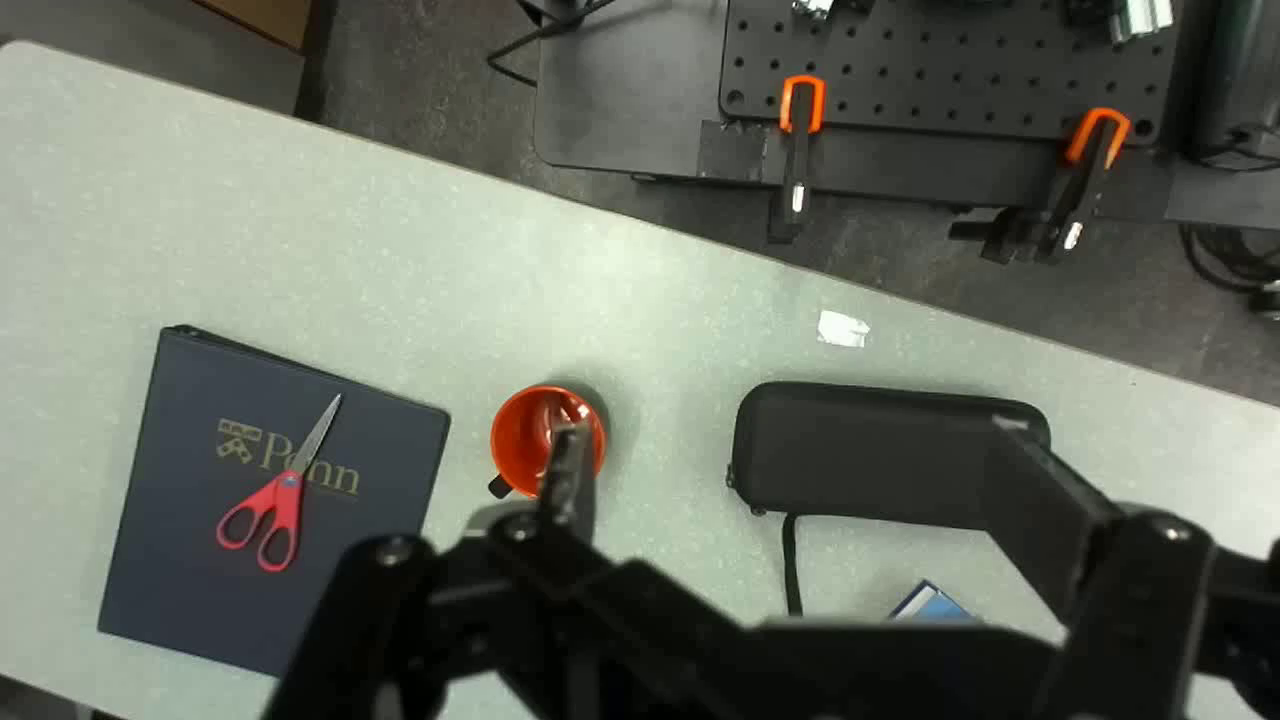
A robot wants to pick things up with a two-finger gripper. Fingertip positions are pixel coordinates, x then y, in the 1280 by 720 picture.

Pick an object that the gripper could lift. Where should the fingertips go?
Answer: [[1057, 167], [1113, 184]]

